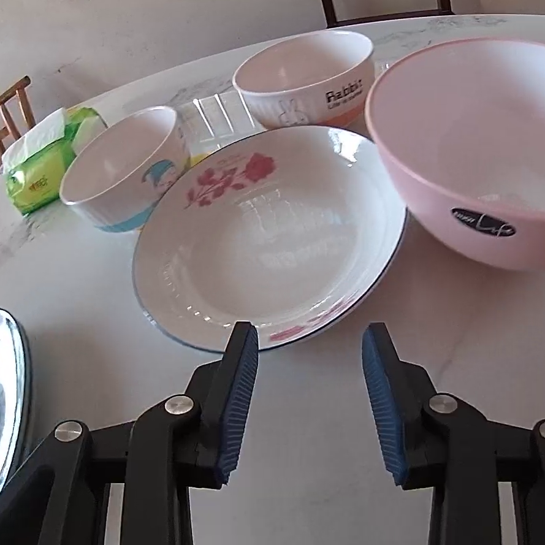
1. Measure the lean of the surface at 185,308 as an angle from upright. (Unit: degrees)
33
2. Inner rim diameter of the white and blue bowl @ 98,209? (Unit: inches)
4.2
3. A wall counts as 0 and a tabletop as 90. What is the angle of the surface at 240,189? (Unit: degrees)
54
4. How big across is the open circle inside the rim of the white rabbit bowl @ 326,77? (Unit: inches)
4.2
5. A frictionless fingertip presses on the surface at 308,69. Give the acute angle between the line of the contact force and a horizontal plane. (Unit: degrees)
35
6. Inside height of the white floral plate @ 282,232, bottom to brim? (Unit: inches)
1.1
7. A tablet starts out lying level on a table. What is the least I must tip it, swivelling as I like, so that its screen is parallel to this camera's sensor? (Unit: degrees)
40
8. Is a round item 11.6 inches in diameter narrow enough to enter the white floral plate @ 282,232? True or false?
false
